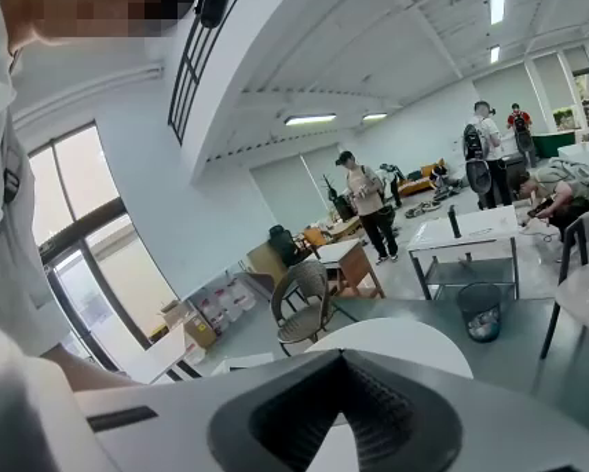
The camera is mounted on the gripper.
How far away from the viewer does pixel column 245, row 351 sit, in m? Maybe 2.398 meters.
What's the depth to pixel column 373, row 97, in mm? 4072 millimeters, roughly.
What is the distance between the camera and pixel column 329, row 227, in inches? It's roughly 207.4 inches from the lens.
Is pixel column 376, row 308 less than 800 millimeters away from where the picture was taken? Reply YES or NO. NO
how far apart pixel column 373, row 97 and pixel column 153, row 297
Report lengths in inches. The distance is about 238.3 inches.
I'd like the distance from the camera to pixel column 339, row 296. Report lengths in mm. I'd say 2445 millimeters.
